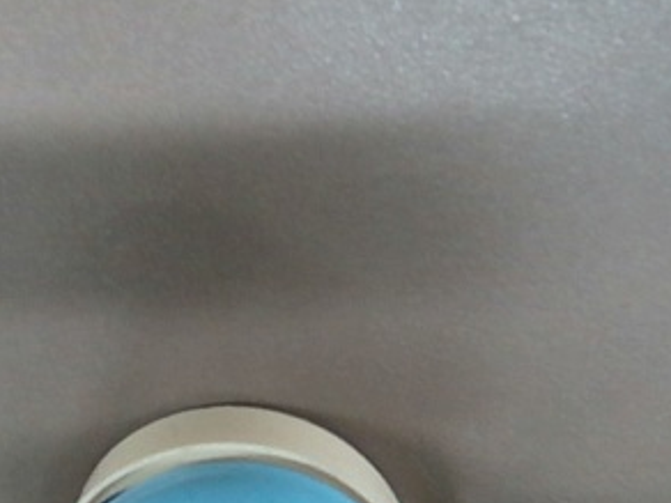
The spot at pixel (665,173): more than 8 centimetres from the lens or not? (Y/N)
Y.
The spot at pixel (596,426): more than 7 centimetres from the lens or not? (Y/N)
Y.
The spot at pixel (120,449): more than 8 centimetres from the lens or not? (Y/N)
Y.
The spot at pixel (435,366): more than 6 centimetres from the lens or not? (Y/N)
Y.
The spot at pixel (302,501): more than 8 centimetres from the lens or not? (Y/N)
Y.
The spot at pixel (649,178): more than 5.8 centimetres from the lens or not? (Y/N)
Y.
